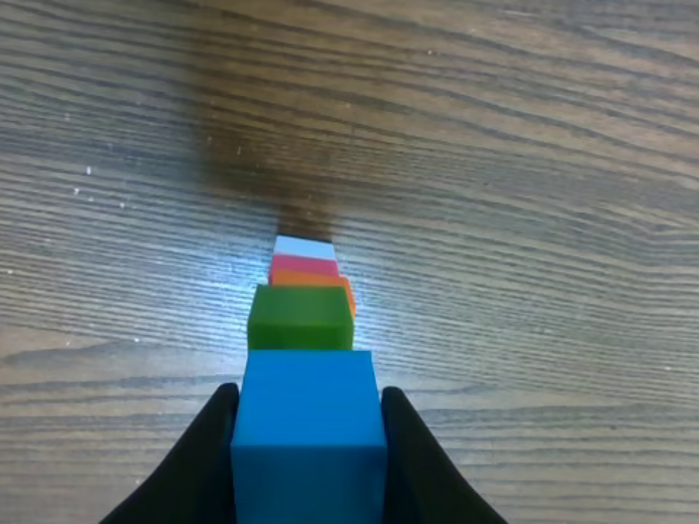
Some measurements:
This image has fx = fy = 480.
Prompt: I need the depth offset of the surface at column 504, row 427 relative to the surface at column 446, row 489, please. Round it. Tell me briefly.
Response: Roughly 19 cm farther from the camera.

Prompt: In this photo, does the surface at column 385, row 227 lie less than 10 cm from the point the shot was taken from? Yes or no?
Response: No.

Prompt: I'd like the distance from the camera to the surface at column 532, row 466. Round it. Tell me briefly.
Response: That's 26 cm.

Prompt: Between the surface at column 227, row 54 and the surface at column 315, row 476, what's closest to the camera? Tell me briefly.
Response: the surface at column 315, row 476

